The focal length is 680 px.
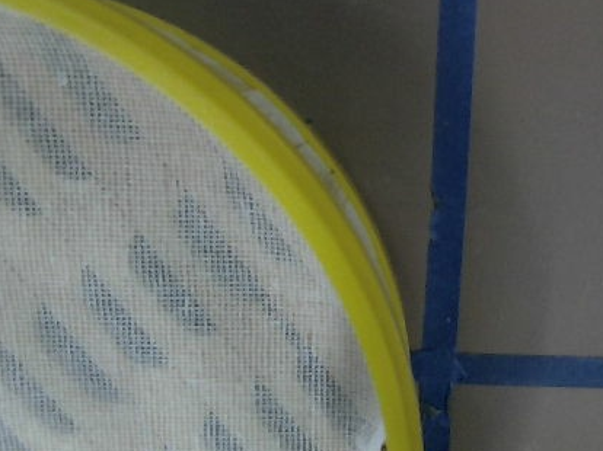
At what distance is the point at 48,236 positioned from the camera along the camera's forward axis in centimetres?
17.9

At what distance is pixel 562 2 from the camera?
17.5 centimetres

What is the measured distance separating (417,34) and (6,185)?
0.111m

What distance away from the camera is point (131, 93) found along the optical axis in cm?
16.1

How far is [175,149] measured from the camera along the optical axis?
16.4 centimetres

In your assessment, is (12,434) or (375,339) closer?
(375,339)

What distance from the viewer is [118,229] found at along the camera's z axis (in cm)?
17.5

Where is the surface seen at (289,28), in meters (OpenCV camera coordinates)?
(-0.003, -0.052, 0.183)

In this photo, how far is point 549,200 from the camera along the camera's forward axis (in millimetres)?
184

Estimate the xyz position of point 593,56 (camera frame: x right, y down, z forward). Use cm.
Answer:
(7.8, -4.5, 17.6)

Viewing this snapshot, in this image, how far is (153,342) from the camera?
0.182m

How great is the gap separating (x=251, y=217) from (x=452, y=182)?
0.191ft

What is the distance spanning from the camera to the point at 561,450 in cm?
19.7

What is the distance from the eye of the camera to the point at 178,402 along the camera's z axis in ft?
0.604

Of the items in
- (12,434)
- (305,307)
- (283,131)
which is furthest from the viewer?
(12,434)

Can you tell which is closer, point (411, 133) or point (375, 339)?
point (375, 339)

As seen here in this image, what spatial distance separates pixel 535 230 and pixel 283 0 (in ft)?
0.304

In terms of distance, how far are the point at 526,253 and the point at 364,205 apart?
0.048 meters

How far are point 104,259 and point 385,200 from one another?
0.076 meters

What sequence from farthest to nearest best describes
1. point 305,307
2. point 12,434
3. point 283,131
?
point 12,434, point 305,307, point 283,131

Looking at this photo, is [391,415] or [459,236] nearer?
[391,415]

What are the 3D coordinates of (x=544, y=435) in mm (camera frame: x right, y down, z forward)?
(73, 64, 196)

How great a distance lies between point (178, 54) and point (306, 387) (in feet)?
0.285
